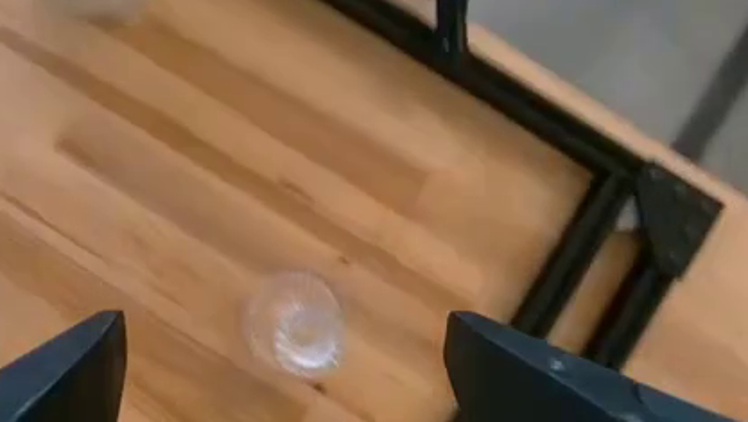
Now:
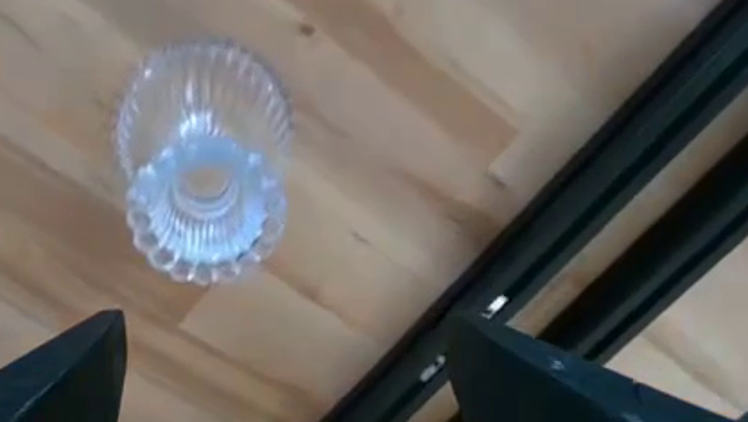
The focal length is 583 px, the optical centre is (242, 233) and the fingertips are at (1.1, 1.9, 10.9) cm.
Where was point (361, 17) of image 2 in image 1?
[373, 252]
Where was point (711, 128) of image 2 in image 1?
[579, 295]
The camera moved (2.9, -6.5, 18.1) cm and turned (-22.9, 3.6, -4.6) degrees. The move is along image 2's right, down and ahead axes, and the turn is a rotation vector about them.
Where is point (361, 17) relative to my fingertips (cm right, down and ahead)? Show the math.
In image 1: (373, 252)
Lens distortion: small, but there's too little parallax to triangulate reliably
Estimated depth ≈ 22.6 cm
Right of the camera = (x − centre x) × depth / focal length = (361 − 242) × 22.6 / 583 = 4.6 cm
Down from the camera = (y − centre y) × depth / focal length = (17 − 233) × 22.6 / 583 = -8.4 cm
From the fingertips = (right, down, depth) − fingertips = (4.6, -8.4, 22.6) − (1.1, 1.9, 10.9) = (3.5, -10.3, 11.7) cm
Would closing now pinch that exact spot? no
